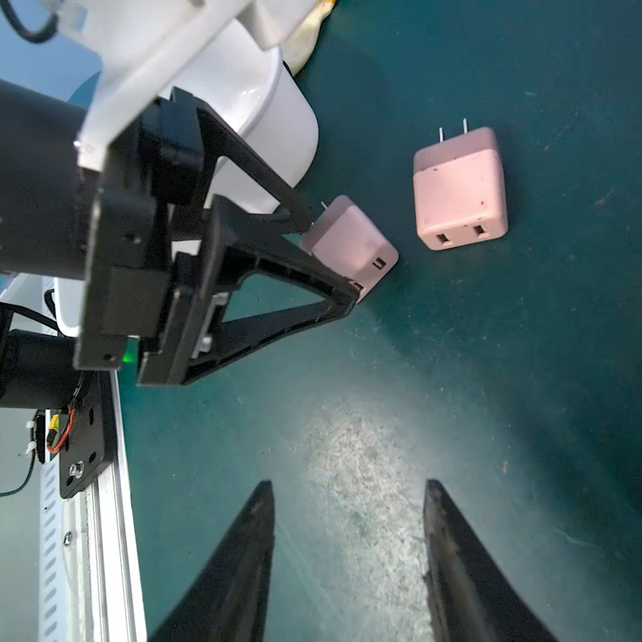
How wide is the pink plug at (459, 175) where the fingers would close on it in centimeters? Round it. 4 centimetres
